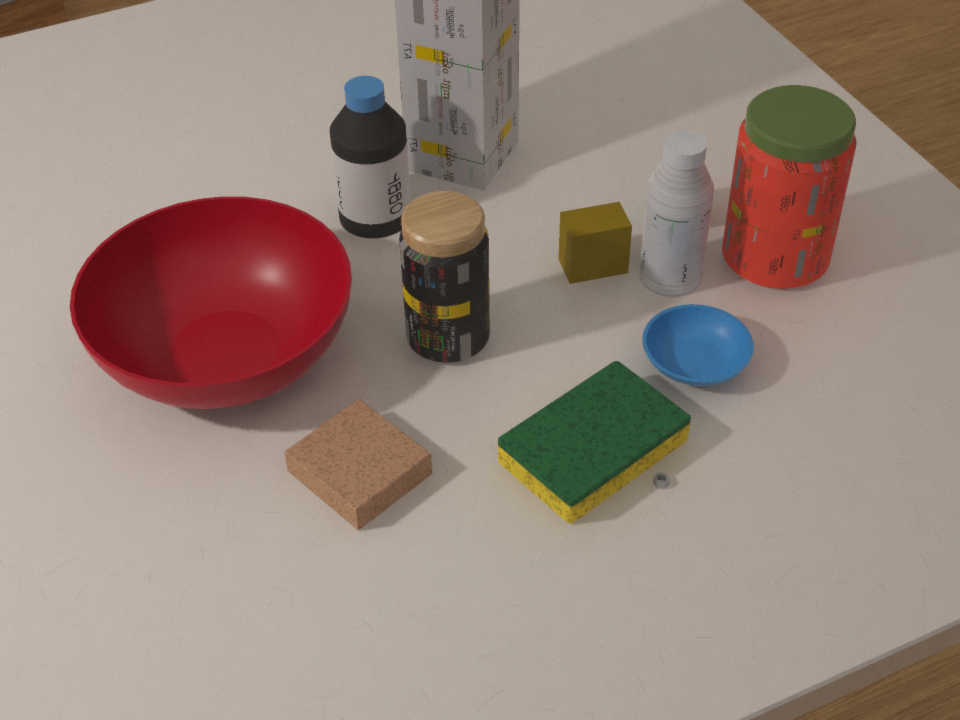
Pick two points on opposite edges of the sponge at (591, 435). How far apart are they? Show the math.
Real size ≈ 7.8 cm
Edge pixels: (562, 395), (626, 484)
Size in pixels = sqrt((626 - 562)^2 + (484 - 395)^2) = 110 px
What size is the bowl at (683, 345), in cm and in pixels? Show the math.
Real size ≈ 7.9 cm
Edge pixels: (643, 345), (753, 345)
Size in pixels = 753 - 643 = 110 px
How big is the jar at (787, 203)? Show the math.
Real size ≈ 15.1 cm
Edge pixels: (775, 288), (805, 86)
Size in pixels = sqrt((805 - 775)^2 + (288 - 86)^2) = 204 px
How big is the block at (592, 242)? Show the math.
Real size ≈ 5.5 cm
Edge pixels: (559, 248), (630, 236)
Size in pixels = sqrt((630 - 559)^2 + (248 - 236)^2) = 72 px
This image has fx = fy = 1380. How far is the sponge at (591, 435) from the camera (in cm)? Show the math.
Distance from the camera = focal length * real size / size in pixels = 1380 * 7.8 / 110 = 97.9 cm
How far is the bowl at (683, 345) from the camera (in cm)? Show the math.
Distance from the camera = focal length * real size / size in pixels = 1380 * 7.9 / 110 = 99.1 cm
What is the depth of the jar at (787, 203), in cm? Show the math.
Distance from the camera = focal length * real size / size in pixels = 1380 * 15.1 / 204 = 102.1 cm
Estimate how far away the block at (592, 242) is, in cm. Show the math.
Distance from the camera = focal length * real size / size in pixels = 1380 * 5.5 / 72 = 105.4 cm
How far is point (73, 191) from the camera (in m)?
1.155
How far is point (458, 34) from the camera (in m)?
1.049
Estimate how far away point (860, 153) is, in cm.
117.6
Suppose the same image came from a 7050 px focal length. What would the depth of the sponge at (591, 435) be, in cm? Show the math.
Distance from the camera = focal length * real size / size in pixels = 7050 * 7.8 / 110 = 499.9 cm
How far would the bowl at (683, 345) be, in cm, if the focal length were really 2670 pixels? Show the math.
Distance from the camera = focal length * real size / size in pixels = 2670 * 7.9 / 110 = 191.8 cm
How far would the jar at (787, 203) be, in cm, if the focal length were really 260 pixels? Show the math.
Distance from the camera = focal length * real size / size in pixels = 260 * 15.1 / 204 = 19.2 cm
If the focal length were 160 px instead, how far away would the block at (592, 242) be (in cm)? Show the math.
Distance from the camera = focal length * real size / size in pixels = 160 * 5.5 / 72 = 12.2 cm
